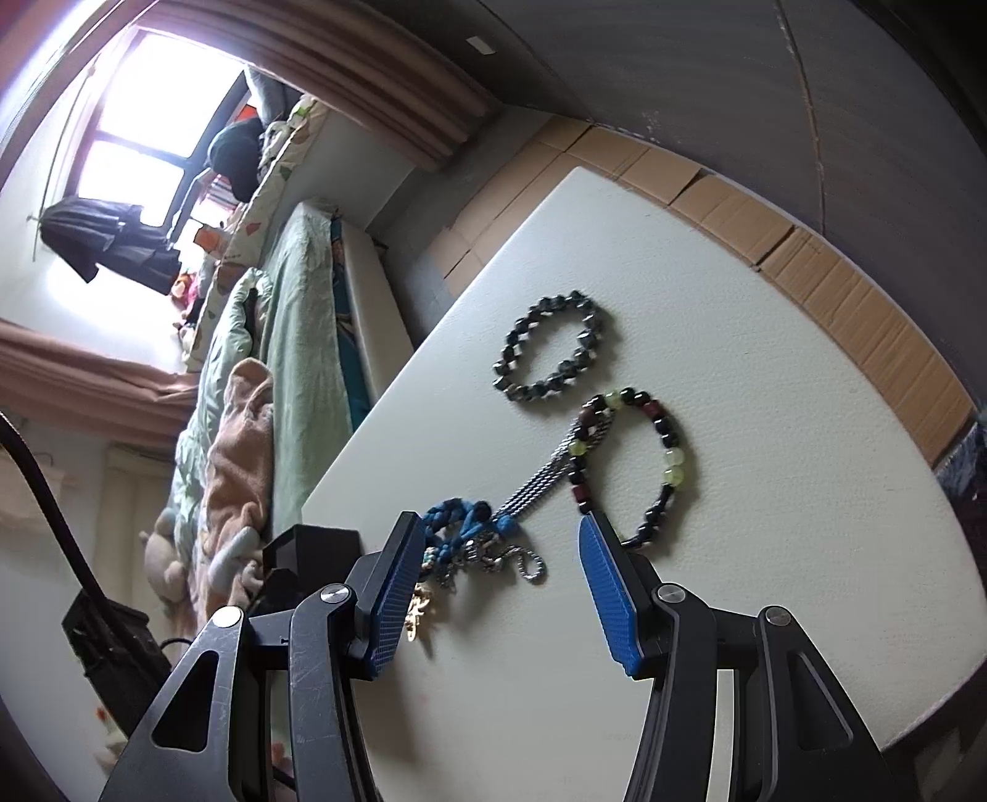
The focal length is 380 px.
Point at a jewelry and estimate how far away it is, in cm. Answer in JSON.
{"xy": [546, 307], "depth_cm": 20.5}
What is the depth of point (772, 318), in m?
0.125
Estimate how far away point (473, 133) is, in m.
1.275
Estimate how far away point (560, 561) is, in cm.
17.6
